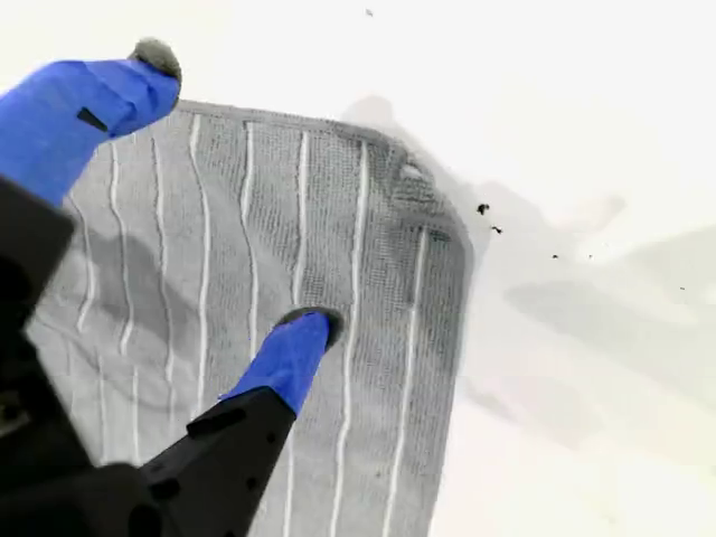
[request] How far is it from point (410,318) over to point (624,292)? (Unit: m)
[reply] 0.07
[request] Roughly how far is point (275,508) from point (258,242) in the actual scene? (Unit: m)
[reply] 0.13
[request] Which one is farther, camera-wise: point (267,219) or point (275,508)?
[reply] point (275,508)
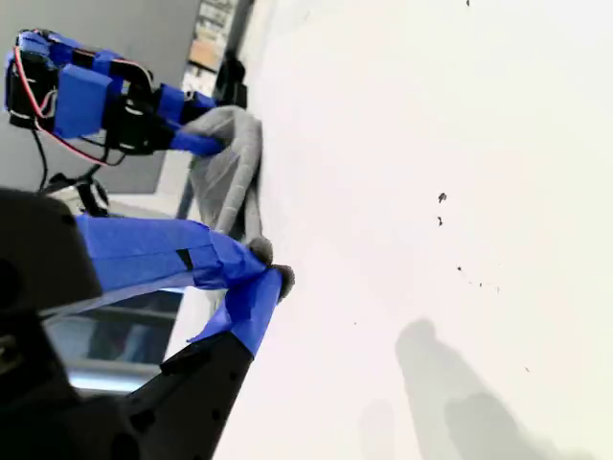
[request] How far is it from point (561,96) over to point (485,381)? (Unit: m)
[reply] 0.08
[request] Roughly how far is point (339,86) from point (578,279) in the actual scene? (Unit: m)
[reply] 0.19
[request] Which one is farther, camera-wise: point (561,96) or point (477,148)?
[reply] point (477,148)
